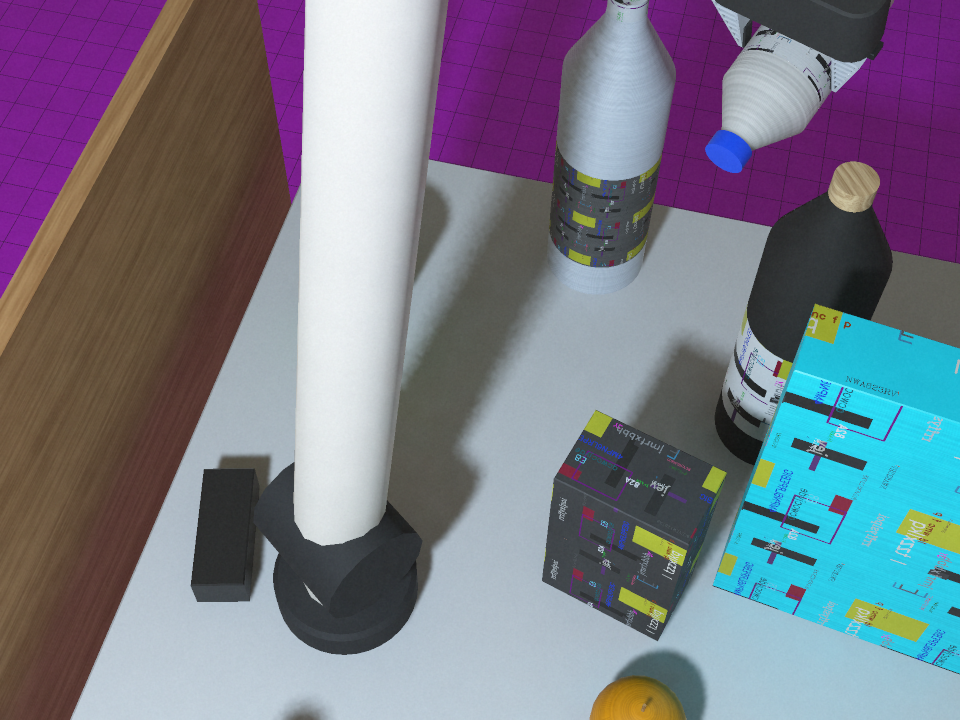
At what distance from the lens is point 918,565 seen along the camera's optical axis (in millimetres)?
905

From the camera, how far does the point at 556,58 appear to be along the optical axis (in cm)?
248.0

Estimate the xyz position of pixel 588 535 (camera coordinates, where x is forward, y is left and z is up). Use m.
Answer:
(0.943, -0.077, -0.124)

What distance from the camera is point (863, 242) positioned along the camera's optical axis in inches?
35.05

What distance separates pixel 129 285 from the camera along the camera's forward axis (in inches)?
41.00

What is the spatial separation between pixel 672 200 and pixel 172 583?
1.447 m

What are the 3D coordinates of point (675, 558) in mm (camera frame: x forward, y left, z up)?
(901, -132, -134)

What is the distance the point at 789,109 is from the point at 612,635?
413mm

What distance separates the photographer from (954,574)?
2.943ft

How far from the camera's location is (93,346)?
0.999 metres

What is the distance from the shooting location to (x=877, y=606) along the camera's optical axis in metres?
0.971

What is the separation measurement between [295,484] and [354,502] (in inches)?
1.78

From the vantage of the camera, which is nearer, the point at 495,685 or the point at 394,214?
the point at 394,214

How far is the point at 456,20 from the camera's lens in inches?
99.74

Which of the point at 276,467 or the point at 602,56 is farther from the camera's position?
the point at 276,467

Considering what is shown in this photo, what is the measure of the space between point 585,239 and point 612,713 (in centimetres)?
40.8

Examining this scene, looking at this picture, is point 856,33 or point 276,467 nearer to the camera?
point 856,33
